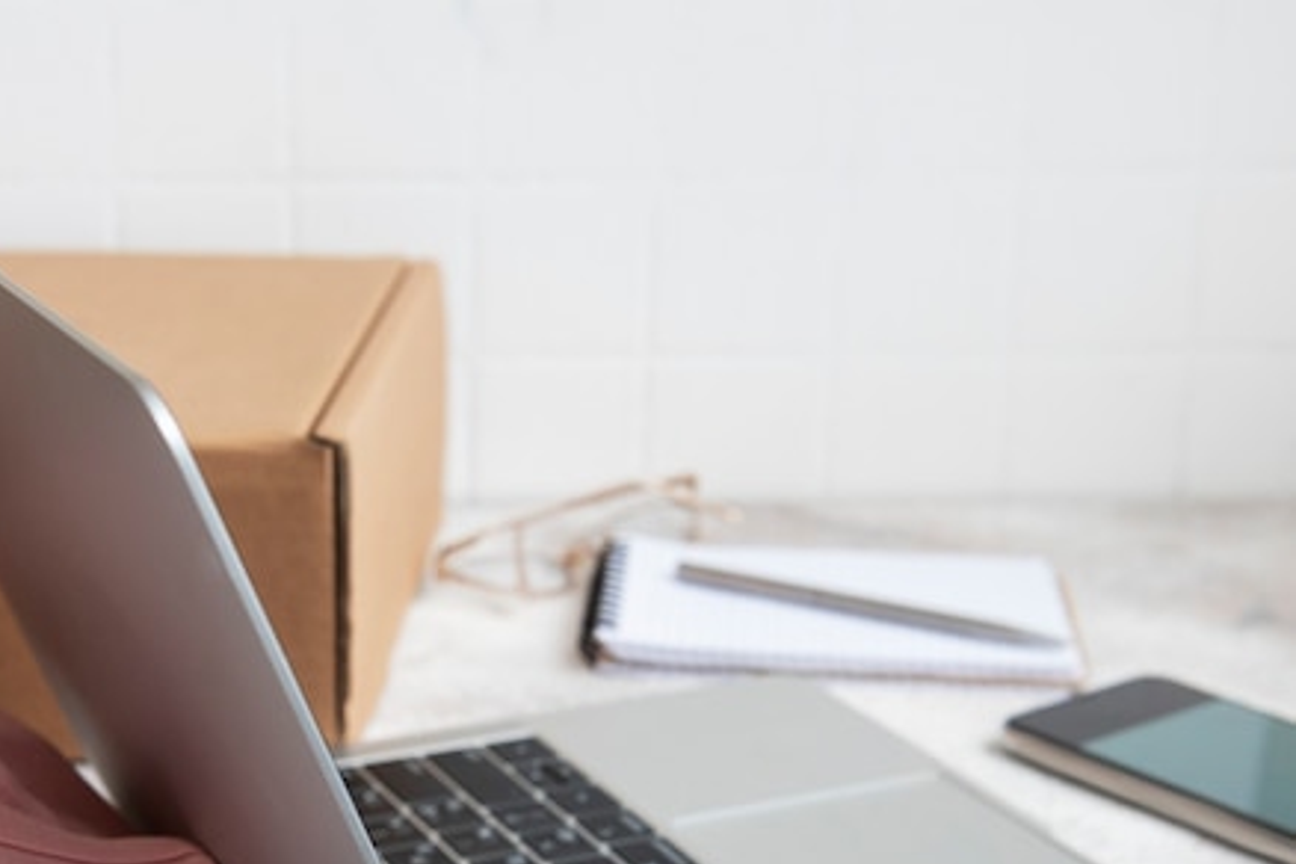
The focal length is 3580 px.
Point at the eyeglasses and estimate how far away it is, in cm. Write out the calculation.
Pixel: (566, 537)
Opposite edges: (436, 578), (732, 507)
Size in the image = sqrt((732 - 436)^2 + (578 - 507)^2) = 304 px
Actual size ≈ 10.2 cm
Depth = focal length * actual size / size in the image = 3580 * 10.2 / 304 = 120.1 cm
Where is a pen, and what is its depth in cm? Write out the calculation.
Pixel: (862, 605)
Opposite edges: (679, 569), (1060, 643)
Size in the image = sqrt((1060 - 679)^2 + (643 - 569)^2) = 388 px
Actual size ≈ 12.0 cm
Depth = focal length * actual size / size in the image = 3580 * 12.0 / 388 = 110.7 cm
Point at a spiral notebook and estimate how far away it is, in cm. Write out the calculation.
Pixel: (832, 631)
Opposite edges: (590, 602), (1075, 625)
Size in the image = sqrt((1075 - 590)^2 + (625 - 602)^2) = 486 px
Actual size ≈ 14.8 cm
Depth = focal length * actual size / size in the image = 3580 * 14.8 / 486 = 109.0 cm
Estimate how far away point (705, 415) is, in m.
1.259
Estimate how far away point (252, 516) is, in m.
0.952
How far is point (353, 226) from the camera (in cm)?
123.0
